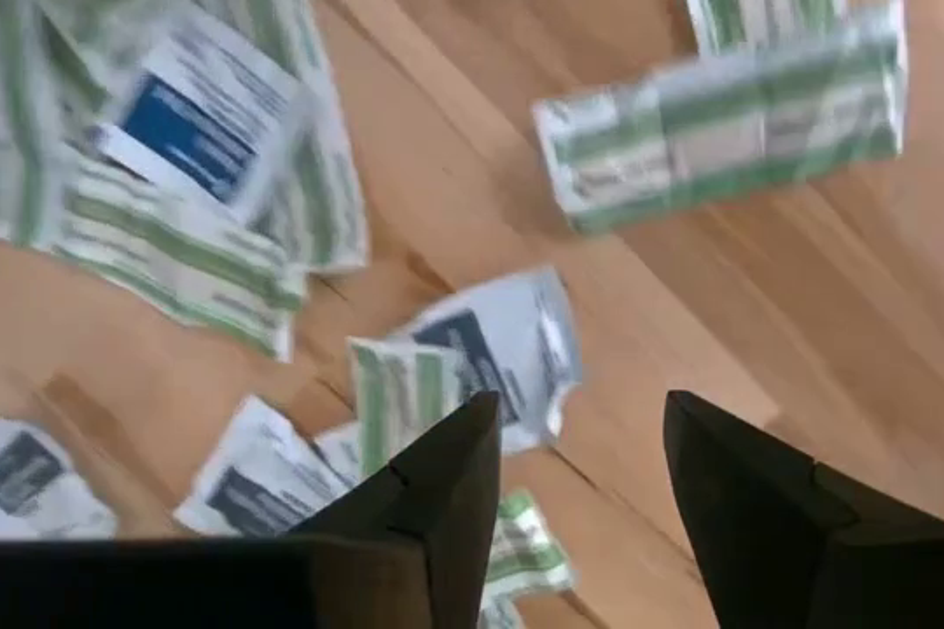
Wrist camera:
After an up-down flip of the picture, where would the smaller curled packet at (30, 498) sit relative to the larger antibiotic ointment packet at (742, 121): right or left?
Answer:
Left
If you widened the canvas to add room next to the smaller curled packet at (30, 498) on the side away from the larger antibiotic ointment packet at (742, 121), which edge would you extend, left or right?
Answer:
Left
